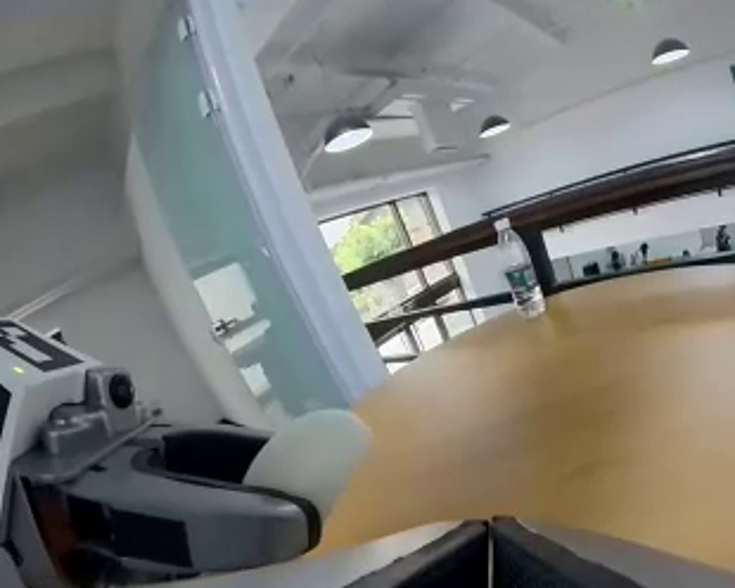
- Estimate the extra distance from the camera to pixel 427,136 compared with pixel 278,160. Measure in m. Number only.
= 2.91
- If I'm looking through this camera, how far away is pixel 496,380? Measure in m. Number only.
= 0.54
- If you stretched a string from pixel 496,380 straight to pixel 427,136, how long would it be? Measure in m. Number only.
= 4.26
- What is the distance between the camera and pixel 280,167? Measure in m. Number only.
= 1.32
- From this vantage point, how far off is pixel 463,86? Measure in m. Number only.
= 5.40
